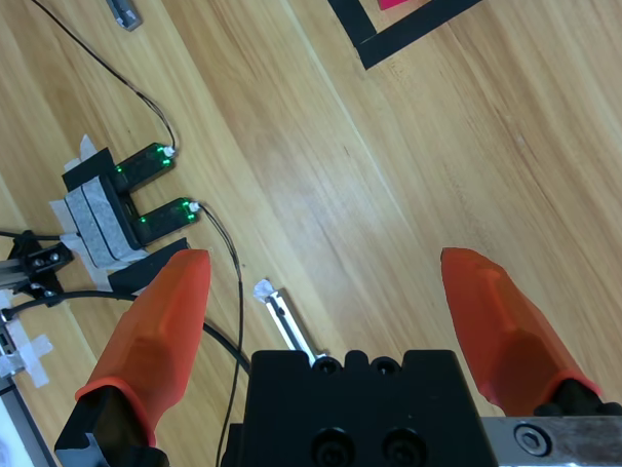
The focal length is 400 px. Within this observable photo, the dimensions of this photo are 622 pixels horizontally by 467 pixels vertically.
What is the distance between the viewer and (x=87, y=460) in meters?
0.074

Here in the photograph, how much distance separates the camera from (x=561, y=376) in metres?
0.090

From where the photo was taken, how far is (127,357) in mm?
91

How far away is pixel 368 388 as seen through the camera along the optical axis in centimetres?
7.4

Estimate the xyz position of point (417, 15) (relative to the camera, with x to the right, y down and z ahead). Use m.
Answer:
(0.080, -0.163, 0.303)

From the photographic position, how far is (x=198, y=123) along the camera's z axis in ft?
1.125

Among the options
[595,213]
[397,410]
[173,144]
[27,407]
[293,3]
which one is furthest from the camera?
[27,407]

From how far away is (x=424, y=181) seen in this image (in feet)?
1.016

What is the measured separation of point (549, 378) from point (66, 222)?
0.402 metres

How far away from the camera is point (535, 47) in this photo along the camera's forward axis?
0.288m

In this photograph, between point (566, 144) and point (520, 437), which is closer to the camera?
point (520, 437)

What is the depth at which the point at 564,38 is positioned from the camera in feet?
0.932

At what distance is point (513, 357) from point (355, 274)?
22.5cm

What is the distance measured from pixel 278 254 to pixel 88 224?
16.9 cm

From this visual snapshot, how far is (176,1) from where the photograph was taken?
340mm

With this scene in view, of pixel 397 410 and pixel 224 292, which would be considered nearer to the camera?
pixel 397 410

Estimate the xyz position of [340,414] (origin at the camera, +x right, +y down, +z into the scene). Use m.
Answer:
(0.005, 0.032, 0.070)

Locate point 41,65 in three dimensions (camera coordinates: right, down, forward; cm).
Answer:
(-24.8, -15.5, 36.9)

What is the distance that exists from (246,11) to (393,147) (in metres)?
0.163

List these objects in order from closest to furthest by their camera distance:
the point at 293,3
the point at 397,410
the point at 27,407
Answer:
the point at 397,410 → the point at 293,3 → the point at 27,407

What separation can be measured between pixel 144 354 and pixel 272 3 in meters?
0.314

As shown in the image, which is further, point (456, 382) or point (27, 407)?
point (27, 407)

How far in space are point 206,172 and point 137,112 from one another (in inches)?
3.34
